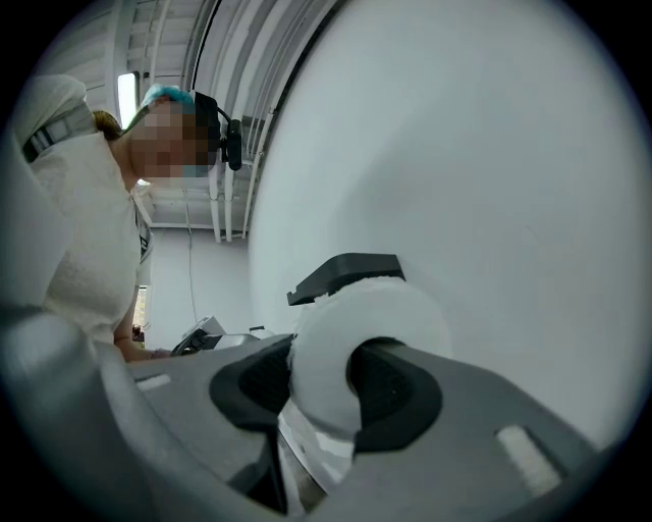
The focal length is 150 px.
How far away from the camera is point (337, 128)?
312mm

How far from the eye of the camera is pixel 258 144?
1.280 m

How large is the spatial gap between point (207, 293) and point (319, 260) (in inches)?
99.24

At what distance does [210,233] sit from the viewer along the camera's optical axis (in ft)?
7.800

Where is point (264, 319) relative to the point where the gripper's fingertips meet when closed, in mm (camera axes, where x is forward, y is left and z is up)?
(989, 478, -399)

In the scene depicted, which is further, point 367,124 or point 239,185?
point 239,185

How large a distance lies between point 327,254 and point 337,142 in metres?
0.270

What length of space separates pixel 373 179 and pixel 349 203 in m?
0.063

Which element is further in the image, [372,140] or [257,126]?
[257,126]

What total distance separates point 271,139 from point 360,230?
1.609 m

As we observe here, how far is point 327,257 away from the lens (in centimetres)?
33.6

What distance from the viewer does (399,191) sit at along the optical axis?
0.188 m

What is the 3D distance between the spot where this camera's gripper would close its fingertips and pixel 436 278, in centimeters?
13.9

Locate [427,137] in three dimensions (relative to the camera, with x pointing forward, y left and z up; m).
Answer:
(0.145, -0.129, 0.160)

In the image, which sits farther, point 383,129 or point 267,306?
point 267,306

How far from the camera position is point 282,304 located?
2.077ft

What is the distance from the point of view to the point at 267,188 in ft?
3.562

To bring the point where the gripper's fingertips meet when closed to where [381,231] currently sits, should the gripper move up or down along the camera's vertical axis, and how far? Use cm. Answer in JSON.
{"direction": "up", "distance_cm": 9.5}

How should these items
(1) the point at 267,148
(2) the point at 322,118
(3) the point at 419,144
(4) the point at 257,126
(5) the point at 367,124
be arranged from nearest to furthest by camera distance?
(3) the point at 419,144, (5) the point at 367,124, (2) the point at 322,118, (4) the point at 257,126, (1) the point at 267,148

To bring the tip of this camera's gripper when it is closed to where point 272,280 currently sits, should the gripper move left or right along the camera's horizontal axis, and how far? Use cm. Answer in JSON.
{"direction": "left", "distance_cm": 28.5}

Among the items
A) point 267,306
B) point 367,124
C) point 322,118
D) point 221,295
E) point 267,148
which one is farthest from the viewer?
point 221,295

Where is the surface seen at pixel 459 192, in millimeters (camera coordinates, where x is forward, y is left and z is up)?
(124, -140, 72)

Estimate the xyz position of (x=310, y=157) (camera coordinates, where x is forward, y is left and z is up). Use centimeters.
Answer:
(43.7, 5.5, 33.1)

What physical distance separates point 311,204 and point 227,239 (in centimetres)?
255.3

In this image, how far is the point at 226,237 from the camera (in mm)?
2300

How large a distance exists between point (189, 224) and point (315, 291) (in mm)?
3048

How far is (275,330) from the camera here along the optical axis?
2.522 ft
